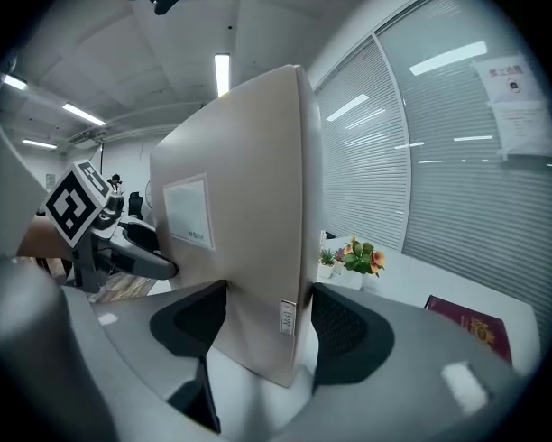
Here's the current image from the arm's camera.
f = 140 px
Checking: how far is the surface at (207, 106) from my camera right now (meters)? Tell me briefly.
The surface at (207, 106) appears at a camera distance of 0.074 m.
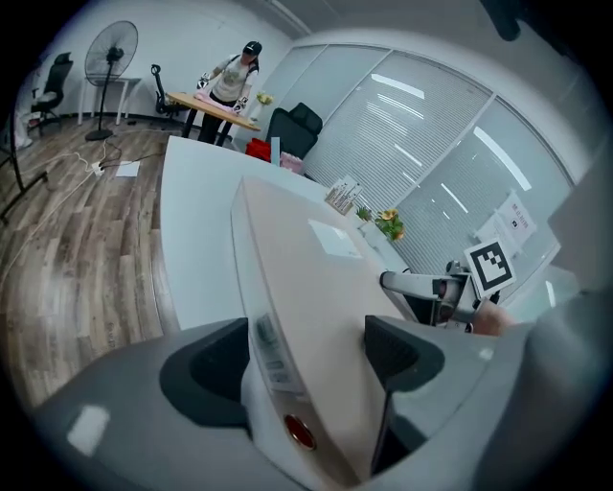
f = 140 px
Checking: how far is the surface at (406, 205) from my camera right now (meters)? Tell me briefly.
The surface at (406, 205) appears at a camera distance of 0.906 m.
